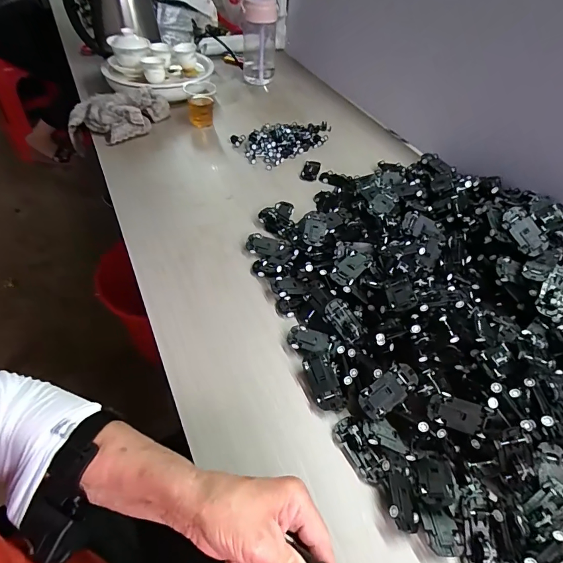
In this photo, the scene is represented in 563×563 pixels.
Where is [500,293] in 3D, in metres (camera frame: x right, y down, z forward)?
(0.288, 0.015, 0.498)

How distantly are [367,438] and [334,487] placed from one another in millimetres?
56

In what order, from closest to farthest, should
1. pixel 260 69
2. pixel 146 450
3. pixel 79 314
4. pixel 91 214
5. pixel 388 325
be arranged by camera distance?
1. pixel 146 450
2. pixel 388 325
3. pixel 260 69
4. pixel 79 314
5. pixel 91 214

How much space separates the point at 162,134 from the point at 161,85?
109mm

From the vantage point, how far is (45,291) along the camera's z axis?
1.395m

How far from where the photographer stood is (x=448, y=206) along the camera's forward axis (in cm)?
51.9

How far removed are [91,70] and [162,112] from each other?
0.285 meters

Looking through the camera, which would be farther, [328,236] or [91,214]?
[91,214]

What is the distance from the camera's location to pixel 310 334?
45.8 centimetres

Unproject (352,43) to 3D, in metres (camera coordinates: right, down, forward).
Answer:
(0.198, -0.664, 1.054)

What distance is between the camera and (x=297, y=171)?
707 mm

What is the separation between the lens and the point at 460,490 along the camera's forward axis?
1.145 feet

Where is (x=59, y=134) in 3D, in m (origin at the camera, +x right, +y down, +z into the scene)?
(-1.004, -0.665, 1.714)

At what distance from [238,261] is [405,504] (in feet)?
1.165

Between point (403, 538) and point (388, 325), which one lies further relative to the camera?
point (388, 325)

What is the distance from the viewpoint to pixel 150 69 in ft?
2.604

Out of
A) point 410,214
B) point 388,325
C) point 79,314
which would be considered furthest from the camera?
point 79,314

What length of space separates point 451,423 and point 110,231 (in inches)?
65.39

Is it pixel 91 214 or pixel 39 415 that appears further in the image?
pixel 91 214

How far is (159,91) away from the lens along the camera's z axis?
2.536ft

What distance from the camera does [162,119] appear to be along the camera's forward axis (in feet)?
2.604

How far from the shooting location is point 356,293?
47.3 cm

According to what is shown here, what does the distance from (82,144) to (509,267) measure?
835 millimetres
